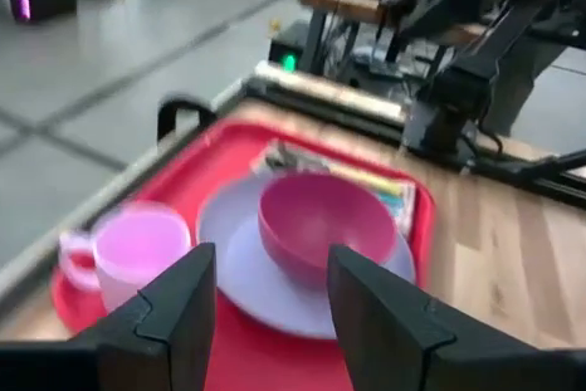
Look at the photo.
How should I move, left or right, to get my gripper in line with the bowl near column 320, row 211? Hmm, right.
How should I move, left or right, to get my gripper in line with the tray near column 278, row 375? Hmm, right.
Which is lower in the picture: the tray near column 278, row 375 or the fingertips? The tray near column 278, row 375 is lower in the picture.
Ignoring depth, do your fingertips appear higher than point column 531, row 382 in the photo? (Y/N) Y.
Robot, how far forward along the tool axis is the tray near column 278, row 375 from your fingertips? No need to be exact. About 8 in along the axis.
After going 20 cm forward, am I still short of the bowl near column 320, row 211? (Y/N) Y
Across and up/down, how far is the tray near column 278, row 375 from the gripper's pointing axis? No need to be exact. The sideways and vertical offset from the gripper's axis to the tray near column 278, row 375 is 1 in to the right and 9 in down.
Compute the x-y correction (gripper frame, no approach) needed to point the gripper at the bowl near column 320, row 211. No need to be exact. It's 3 in to the right and 5 in down in the gripper's frame.
